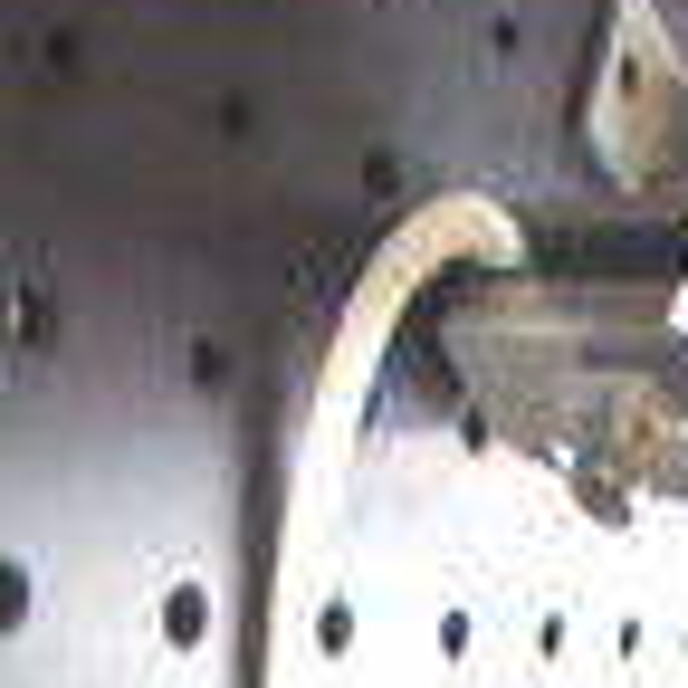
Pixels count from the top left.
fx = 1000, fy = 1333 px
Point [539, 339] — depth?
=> Looks like 131 millimeters.
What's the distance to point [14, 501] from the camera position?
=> I'd estimate 110 millimeters.
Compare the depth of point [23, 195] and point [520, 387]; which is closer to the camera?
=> Point [23, 195] is nearer.
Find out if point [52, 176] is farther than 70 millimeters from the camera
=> yep
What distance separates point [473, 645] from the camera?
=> About 158 millimeters.
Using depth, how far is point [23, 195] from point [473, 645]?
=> ~89 millimeters
